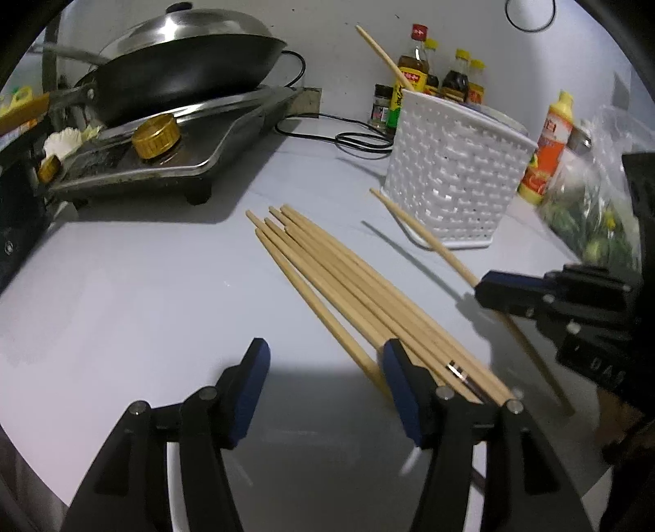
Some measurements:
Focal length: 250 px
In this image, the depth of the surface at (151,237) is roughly 184 millimeters.
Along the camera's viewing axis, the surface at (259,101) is 240 millimeters out.
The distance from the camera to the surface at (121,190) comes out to 165 millimeters.
